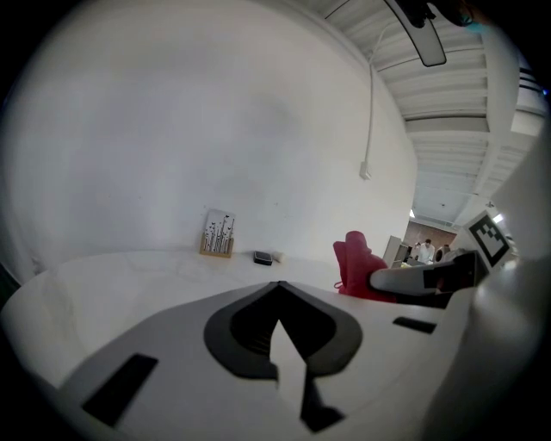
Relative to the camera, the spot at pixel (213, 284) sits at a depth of 0.26 meters.
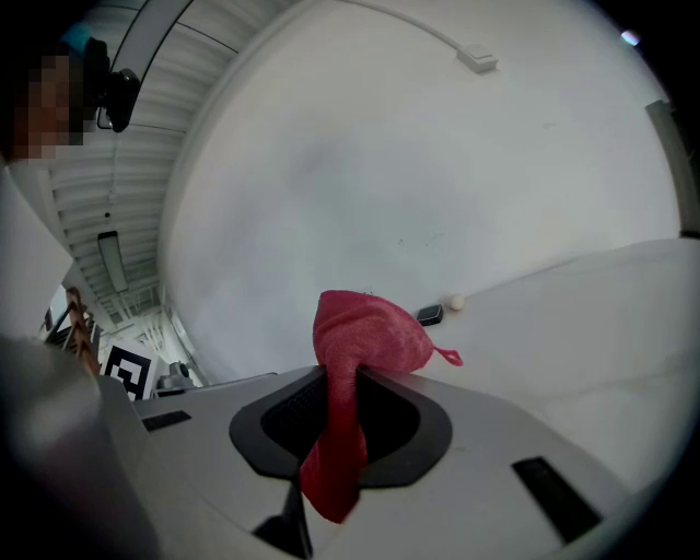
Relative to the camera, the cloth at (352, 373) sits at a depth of 0.10 meters.
